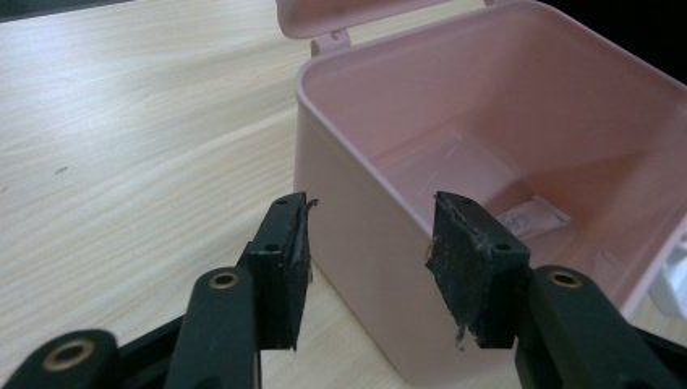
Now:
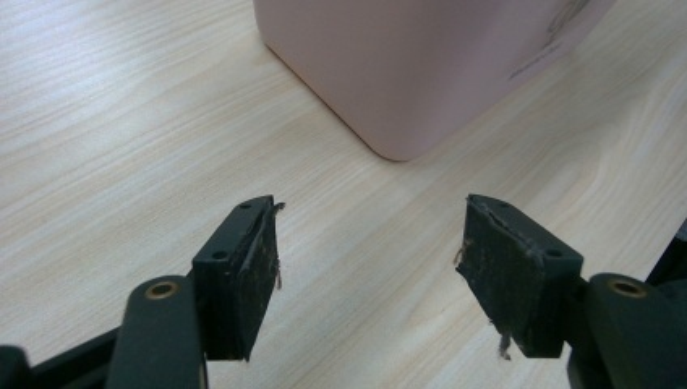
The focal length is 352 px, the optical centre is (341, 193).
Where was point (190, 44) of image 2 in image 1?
[227, 235]
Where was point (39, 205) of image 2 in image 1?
out of view
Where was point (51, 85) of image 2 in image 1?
[93, 285]
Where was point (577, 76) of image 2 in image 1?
hidden
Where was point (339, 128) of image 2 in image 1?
[366, 341]
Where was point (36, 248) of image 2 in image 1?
out of view
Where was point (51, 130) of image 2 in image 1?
hidden
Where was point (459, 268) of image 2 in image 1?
on the gripper
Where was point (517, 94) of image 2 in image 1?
hidden
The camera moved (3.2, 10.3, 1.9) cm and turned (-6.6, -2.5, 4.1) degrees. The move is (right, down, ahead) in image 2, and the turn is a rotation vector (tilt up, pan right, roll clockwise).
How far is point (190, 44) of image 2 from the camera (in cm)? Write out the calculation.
Same point in image 1: (227, 235)
Lens distortion: small
Without the rotation = (227, 235) rotated by (6.6, 2.5, -4.1) degrees = (246, 201)
Disparity in y = 201 - 44 = 157 px
Pixels from centre = 201 - 193 = 8 px
Depth = (focal length × move down - pixels from centre × move ahead) / disparity = (352 × 10.3 - 8 × 1.9) / 157 = (3625.6 - 15.2) / 157 = 3610.4 / 157 = 23.0 cm
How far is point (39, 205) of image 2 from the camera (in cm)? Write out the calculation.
Same point in image 1: out of view, so can't triangulate
Estimated depth ≈ 17.0 cm
